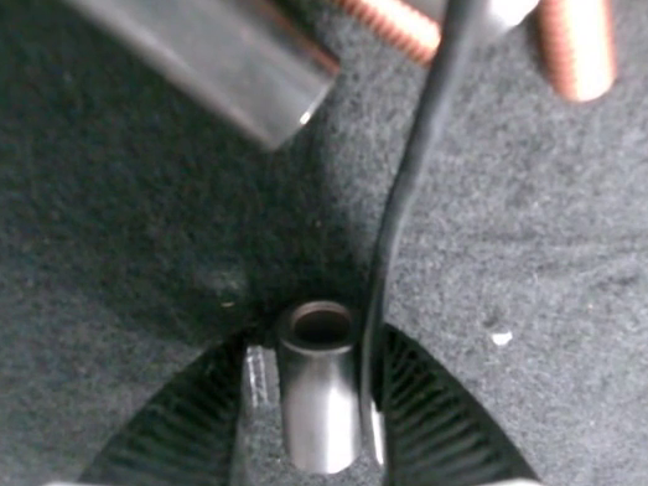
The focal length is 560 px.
Question: Depth reading at the sleeve at <317, 408>? A rough figure will do.
Answer: 12 cm

Question: what is distance of the spot at pixel <8, 402> to the camera
A rough figure will do.
Answer: 17 cm

Question: Verify: the spot at pixel <62, 234> has smaller depth from the camera than the spot at pixel <519, 401>. True or false?
Answer: true

Question: The spot at pixel <77, 155>: less than 30 cm from camera? True or false?
Answer: true

Question: how far is it the sleeve at <317, 408> to the spot at pixel <77, 155>
A rough figure will do.
Answer: 8 cm

Question: Quick one: depth of the spot at pixel <206, 397>? A rough figure will do.
Answer: 10 cm

Question: Please compute the straight-line distance between the spot at pixel <258, 285> and the spot at pixel <62, 234>. A rough figure will do.
Answer: 5 cm

